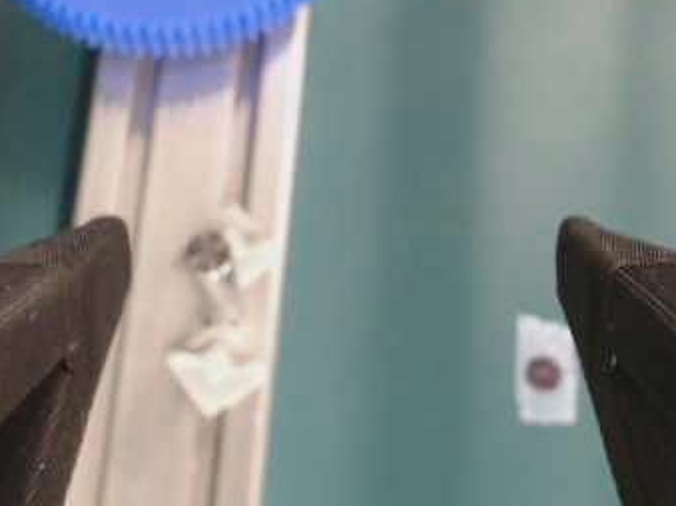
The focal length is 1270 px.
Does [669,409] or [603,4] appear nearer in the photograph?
[669,409]

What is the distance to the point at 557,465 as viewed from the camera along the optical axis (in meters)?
0.362

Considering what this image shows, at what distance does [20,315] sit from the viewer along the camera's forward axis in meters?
0.124

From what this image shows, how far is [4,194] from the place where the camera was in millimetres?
385

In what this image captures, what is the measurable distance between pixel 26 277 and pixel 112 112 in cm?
24.5

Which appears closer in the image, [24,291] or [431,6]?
[24,291]

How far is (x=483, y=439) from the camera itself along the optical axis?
0.363m

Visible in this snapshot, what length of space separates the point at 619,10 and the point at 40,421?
0.309m

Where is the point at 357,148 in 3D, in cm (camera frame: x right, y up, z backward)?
(0.6, 3.2, -39.0)

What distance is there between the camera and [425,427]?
1.191ft

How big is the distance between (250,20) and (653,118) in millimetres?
133

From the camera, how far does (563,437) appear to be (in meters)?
0.364

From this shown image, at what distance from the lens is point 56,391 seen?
143 mm

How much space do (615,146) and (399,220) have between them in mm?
72

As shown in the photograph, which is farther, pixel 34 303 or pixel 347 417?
pixel 347 417

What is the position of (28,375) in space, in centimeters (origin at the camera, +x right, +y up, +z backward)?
(-3.1, -1.2, -12.8)

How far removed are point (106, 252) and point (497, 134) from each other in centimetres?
25.4

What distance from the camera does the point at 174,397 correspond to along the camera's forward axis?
1.142 feet

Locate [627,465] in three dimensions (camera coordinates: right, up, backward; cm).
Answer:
(3.2, -2.4, -14.1)

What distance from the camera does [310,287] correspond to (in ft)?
1.231

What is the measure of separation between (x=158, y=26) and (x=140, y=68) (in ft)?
0.097
